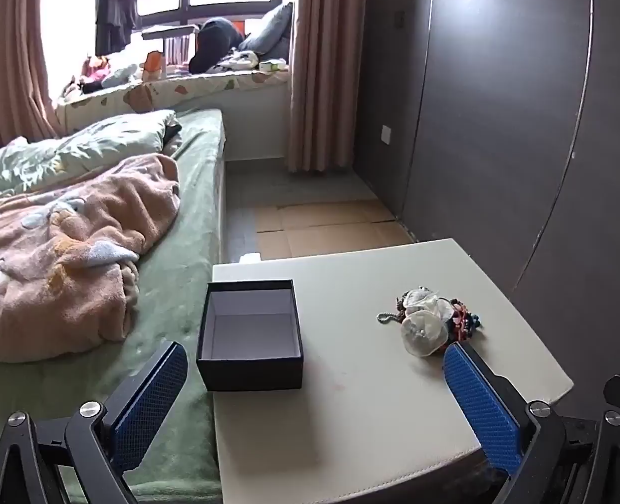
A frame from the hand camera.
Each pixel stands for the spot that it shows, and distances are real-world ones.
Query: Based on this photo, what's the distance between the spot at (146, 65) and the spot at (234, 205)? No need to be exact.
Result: I'd say 108 centimetres.
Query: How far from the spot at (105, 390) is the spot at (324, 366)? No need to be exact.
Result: Roughly 26 centimetres.
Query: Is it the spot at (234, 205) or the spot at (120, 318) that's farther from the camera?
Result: I'd go with the spot at (234, 205).
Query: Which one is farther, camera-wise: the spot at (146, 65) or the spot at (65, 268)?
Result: The spot at (146, 65), it's more distant.
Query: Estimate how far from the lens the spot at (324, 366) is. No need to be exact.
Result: Depth: 33 centimetres.
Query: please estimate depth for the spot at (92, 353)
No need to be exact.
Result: The camera is 31 centimetres from the spot at (92, 353).
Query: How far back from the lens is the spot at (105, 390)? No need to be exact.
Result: Depth: 27 centimetres.
